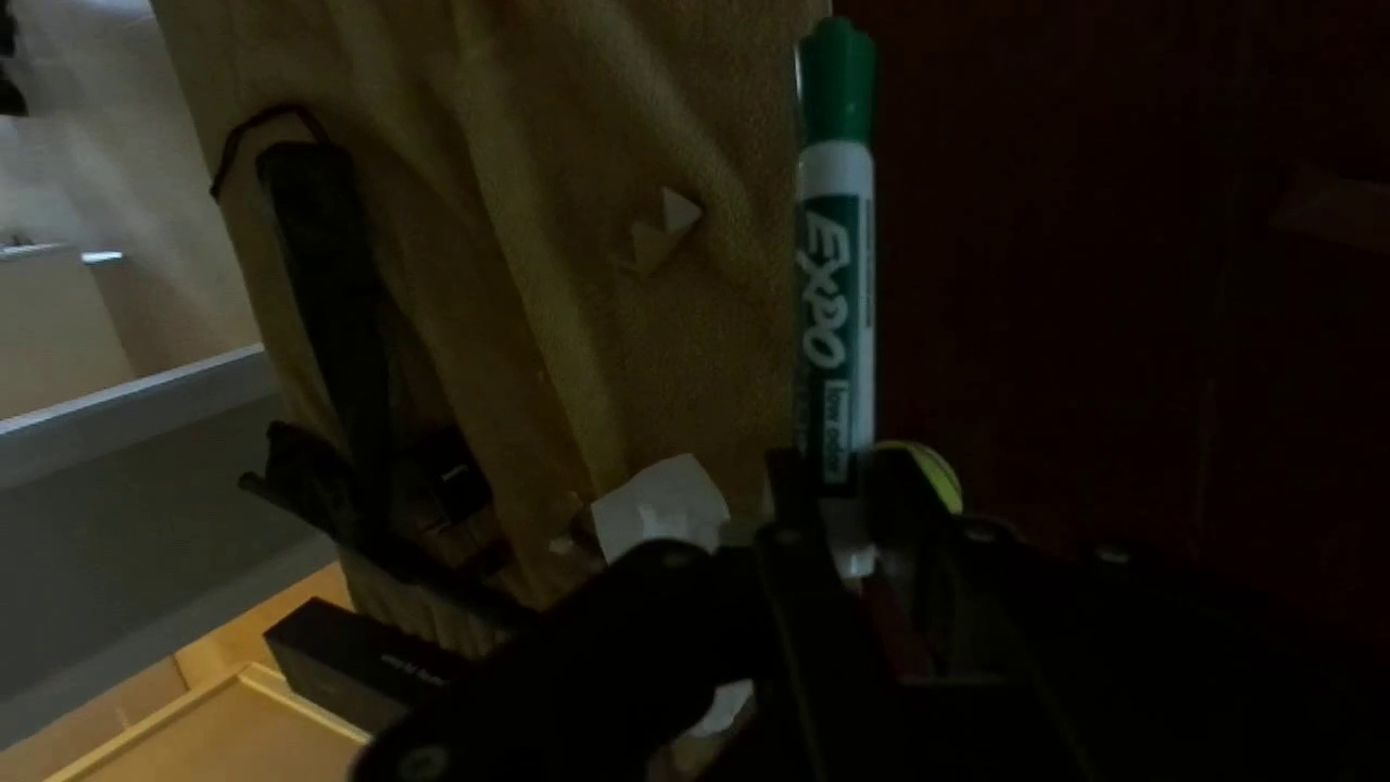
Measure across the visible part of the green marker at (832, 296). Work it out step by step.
True size ≈ 1.6 cm
Edges: (797, 296), (873, 296)
Size in the image = 873 − 797 = 76 px
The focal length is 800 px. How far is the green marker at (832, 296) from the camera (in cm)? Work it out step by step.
Distance = focal length × true size ÷ size in the image = 800 × 1.6 ÷ 76 = 16.8 cm
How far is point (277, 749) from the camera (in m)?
2.835
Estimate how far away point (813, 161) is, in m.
0.168
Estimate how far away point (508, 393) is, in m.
0.570
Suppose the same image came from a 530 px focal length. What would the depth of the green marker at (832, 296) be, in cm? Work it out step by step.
Distance = focal length × true size ÷ size in the image = 530 × 1.6 ÷ 76 = 11.2 cm
